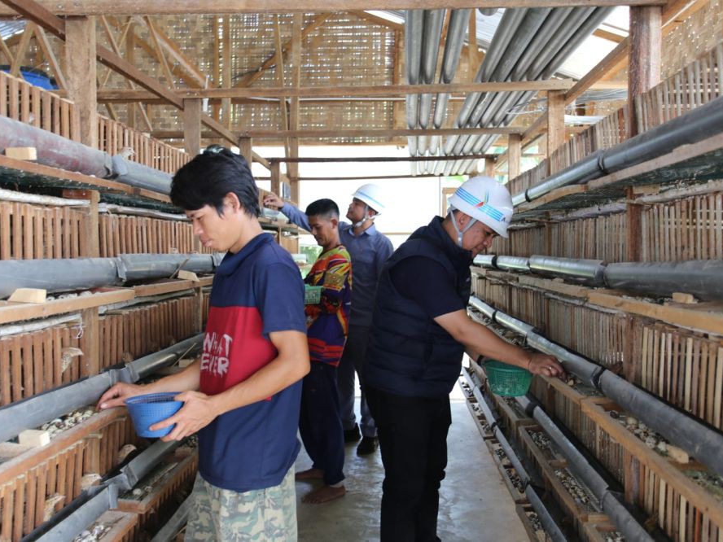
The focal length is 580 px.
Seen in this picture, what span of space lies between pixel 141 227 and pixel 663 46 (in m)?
4.09

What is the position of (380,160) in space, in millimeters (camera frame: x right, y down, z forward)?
(217, -1253, 6552)

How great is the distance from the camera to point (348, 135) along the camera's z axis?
6.00 meters

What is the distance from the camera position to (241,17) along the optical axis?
401 inches

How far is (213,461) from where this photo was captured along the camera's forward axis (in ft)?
5.67

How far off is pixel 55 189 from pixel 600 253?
254 cm

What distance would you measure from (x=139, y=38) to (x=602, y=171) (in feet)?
28.8

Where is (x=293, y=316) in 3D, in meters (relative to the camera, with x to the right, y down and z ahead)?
(-0.20, 0.13, 1.66)

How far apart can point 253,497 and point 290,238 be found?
6285 mm

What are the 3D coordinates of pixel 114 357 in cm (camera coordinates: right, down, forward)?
(-113, 40, 263)

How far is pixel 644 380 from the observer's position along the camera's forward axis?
7.41ft

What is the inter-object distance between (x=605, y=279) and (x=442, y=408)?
35.2 inches

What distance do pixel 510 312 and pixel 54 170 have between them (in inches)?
150

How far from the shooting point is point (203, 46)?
9895mm

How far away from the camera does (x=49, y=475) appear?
214 cm

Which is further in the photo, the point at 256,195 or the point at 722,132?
the point at 256,195

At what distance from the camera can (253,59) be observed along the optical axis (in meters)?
10.5

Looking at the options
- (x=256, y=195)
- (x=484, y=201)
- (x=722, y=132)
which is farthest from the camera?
(x=484, y=201)

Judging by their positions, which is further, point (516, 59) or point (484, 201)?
point (516, 59)

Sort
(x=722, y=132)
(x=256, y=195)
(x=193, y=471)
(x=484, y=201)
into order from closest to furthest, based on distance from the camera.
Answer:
(x=722, y=132) < (x=256, y=195) < (x=484, y=201) < (x=193, y=471)

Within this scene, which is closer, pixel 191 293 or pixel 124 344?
pixel 124 344

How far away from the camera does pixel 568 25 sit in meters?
3.09

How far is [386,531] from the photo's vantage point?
101 inches
